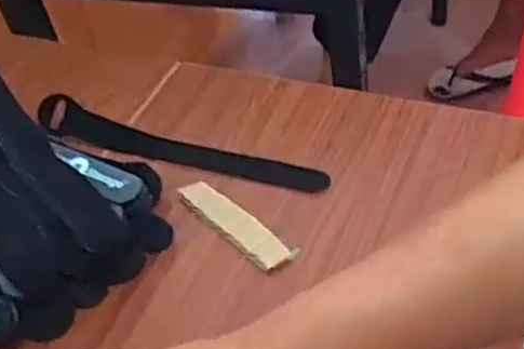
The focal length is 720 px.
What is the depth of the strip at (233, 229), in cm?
42.0
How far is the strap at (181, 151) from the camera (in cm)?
45.5
